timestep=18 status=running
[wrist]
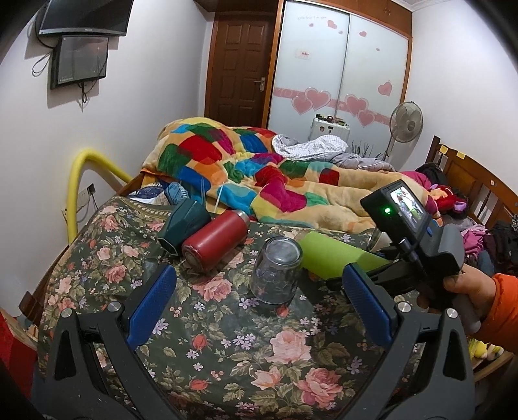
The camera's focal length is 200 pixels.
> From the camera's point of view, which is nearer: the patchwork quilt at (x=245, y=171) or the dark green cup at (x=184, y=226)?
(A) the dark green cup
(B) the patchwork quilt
A
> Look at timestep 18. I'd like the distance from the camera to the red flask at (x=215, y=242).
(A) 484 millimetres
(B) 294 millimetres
B
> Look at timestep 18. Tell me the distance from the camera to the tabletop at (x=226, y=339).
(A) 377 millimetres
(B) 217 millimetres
B
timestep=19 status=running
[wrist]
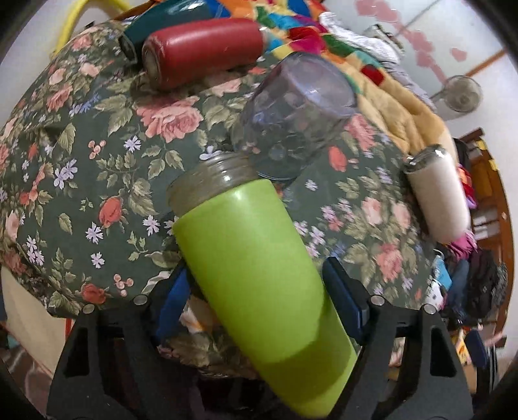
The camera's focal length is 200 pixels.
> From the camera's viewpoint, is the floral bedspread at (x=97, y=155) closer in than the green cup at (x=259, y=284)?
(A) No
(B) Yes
A
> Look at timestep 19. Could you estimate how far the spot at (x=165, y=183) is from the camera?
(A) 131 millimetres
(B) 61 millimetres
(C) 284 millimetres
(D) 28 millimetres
A
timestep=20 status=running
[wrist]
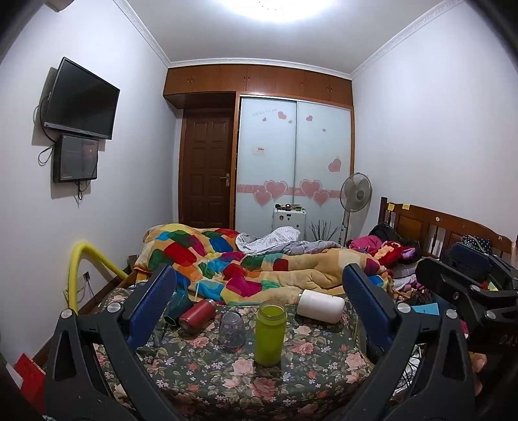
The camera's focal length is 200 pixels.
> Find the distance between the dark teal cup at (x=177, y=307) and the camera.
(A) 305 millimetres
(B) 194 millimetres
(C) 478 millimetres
C
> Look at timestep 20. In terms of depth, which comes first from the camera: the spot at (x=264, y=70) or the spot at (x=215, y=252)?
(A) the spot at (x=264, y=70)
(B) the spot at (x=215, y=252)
B
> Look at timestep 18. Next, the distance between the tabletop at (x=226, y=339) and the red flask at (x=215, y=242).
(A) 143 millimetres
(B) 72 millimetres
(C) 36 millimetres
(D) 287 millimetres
A
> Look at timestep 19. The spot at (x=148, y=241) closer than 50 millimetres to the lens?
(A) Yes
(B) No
B
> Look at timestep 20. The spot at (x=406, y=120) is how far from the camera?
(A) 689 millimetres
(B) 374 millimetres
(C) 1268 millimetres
C
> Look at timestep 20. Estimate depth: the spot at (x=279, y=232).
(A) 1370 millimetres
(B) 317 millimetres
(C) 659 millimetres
A
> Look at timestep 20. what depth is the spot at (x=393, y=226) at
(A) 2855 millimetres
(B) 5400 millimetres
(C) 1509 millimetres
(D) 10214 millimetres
C
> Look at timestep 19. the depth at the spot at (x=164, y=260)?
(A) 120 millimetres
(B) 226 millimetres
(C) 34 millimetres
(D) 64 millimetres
A
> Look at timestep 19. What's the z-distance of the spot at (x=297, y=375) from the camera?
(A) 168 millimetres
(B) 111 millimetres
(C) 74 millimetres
C
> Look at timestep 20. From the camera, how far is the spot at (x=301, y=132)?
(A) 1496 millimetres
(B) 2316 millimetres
B
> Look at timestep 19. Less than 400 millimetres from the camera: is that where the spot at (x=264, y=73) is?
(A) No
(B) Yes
B
